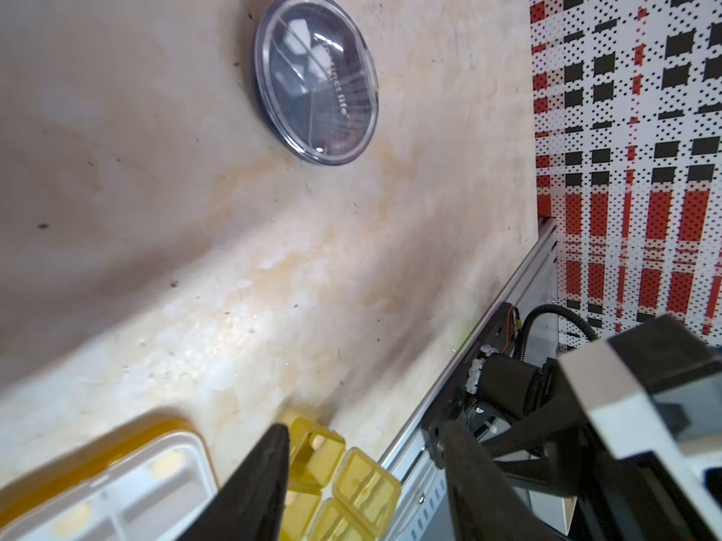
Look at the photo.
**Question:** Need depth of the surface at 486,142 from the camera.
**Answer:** 31.7 cm.

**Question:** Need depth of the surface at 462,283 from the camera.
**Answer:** 31.7 cm.

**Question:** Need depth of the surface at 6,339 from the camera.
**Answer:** 10.3 cm.

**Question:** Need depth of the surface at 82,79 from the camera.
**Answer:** 10.8 cm.

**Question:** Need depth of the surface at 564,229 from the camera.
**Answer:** 51.2 cm.

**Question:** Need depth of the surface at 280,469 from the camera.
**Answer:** 8.8 cm.

